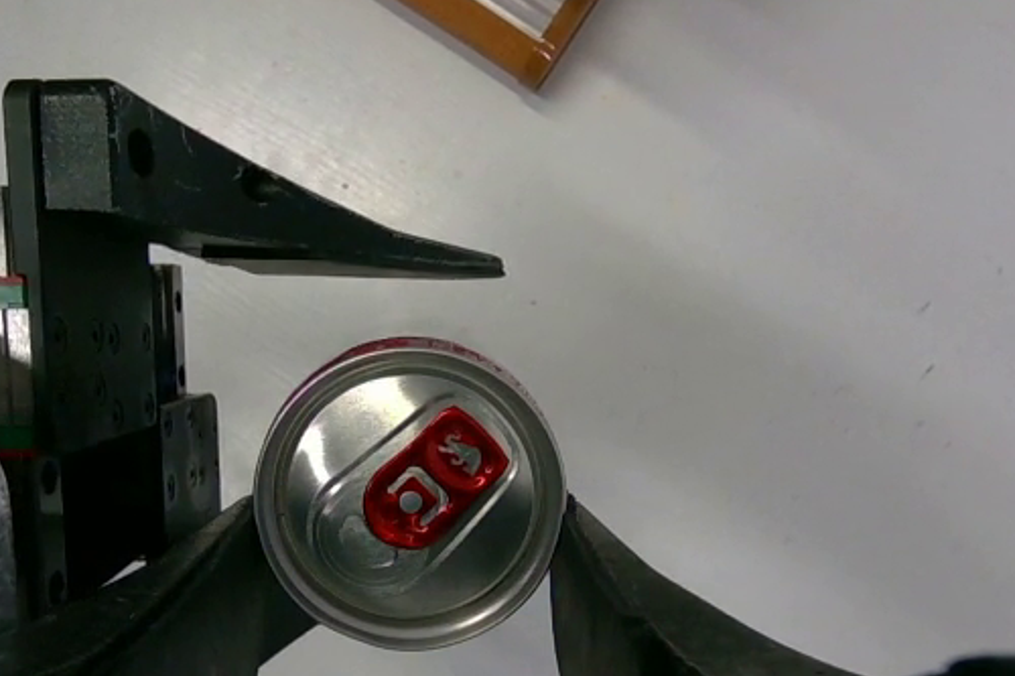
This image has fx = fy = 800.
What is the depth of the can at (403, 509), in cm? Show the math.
Actual size ≈ 5.2 cm
Edges: (361, 638), (459, 345)
Size in pixels = sqrt((459 - 361)^2 + (638 - 345)^2) = 309 px
Distance = focal length * actual size / size in pixels = 800 * 5.2 / 309 = 13.5 cm
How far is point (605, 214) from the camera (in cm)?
44.7
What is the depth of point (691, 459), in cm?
45.4
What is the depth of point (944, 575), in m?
0.457
